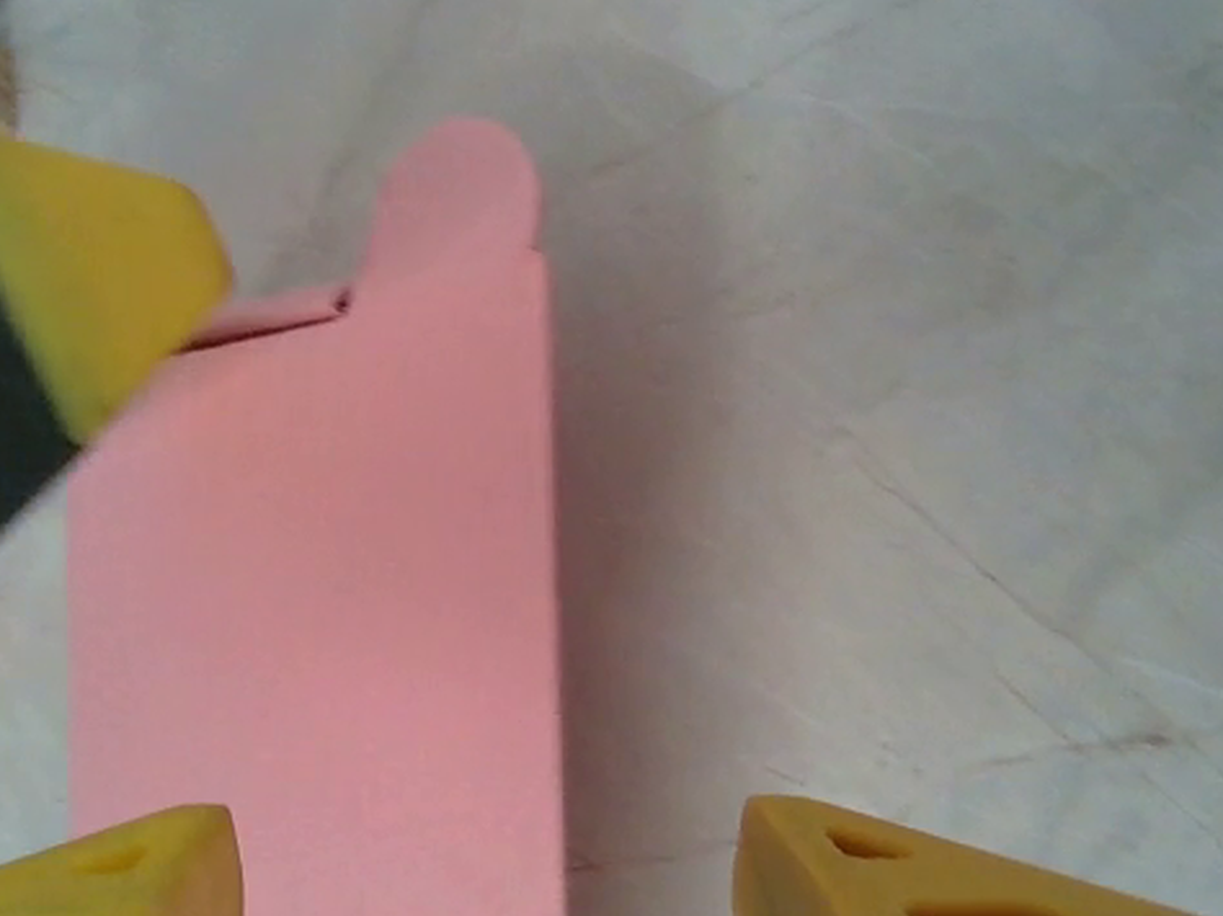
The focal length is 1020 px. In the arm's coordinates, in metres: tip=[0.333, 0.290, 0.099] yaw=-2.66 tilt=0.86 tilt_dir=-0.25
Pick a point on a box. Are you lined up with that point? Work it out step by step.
Box: at (326, 628)
Going straight down, the gripper lands at: (841, 727)
Error right in the picture: about -0.076 m
Error up in the picture: about 0.015 m
Picture right, in the arm's axes = (cos(yaw), sin(yaw)) = (cos(-2.66), sin(-2.66)) = (-0.886, -0.463)
Picture up, in the arm's axes = (-sin(yaw), cos(yaw)) = (0.463, -0.886)
Move = error right * picture right + error up * picture up = -0.076 * (-0.886, -0.463) + 0.015 * (0.463, -0.886) = (0.074, 0.022) m
New position = tip + move = (0.333, 0.290) + (0.074, 0.022) = (0.407, 0.312) m
Distance to move = sqrt(0.074^2 + 0.022^2) = 0.077 m
Lined up (within 0.02 m)? 0.077 >= 0.02, so no
